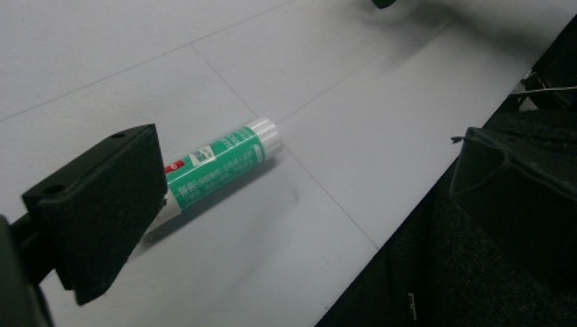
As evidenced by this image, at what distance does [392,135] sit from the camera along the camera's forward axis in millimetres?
230

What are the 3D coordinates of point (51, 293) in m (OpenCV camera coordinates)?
(-0.109, 0.059, 0.134)

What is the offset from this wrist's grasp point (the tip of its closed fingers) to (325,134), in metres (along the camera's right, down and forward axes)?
(0.022, -0.017, 0.107)

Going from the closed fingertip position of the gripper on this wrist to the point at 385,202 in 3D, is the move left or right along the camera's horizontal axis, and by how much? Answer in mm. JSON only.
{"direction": "right", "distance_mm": 62}

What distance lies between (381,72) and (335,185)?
0.122 meters

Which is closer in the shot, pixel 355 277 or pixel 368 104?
pixel 355 277

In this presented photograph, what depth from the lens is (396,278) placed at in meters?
0.242

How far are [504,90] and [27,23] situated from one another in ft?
1.312

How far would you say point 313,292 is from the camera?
166mm

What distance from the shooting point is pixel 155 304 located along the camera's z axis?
14.5 cm

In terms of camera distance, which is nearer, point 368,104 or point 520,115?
point 368,104

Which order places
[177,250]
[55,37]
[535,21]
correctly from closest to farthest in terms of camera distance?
1. [177,250]
2. [55,37]
3. [535,21]

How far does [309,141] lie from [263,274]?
9.4 cm

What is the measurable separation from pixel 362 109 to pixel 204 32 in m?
0.138

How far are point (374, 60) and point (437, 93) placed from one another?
6.4 cm

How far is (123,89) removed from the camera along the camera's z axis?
0.630 ft

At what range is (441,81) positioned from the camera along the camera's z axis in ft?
0.898

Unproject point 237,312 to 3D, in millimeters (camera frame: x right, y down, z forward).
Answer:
(-27, 77, 152)

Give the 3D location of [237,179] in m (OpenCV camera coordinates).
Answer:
(-0.032, 0.010, 0.184)

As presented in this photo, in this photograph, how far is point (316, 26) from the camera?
263 mm

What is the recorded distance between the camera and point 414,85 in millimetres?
262

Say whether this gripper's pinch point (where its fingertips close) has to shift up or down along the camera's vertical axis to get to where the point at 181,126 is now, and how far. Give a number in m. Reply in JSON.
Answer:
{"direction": "up", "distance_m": 0.020}

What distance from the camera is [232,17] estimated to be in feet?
0.802

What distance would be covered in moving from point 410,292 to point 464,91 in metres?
0.188

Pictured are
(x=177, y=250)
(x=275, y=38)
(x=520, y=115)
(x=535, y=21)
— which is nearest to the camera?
(x=177, y=250)

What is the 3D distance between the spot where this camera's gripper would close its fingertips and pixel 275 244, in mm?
84

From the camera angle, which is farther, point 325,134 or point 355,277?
point 325,134
